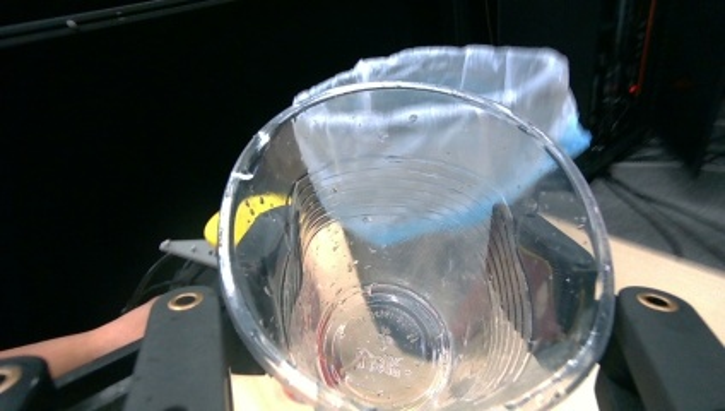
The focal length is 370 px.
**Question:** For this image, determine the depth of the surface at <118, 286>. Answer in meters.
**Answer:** 1.095 meters

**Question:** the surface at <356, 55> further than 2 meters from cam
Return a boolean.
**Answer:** False

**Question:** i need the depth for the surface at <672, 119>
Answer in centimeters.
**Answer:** 154.3 centimeters

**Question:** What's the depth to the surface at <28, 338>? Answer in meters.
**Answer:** 1.007 meters

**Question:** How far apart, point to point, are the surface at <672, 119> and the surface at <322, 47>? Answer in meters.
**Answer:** 1.475 meters

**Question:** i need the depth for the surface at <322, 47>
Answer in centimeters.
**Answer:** 123.5 centimeters

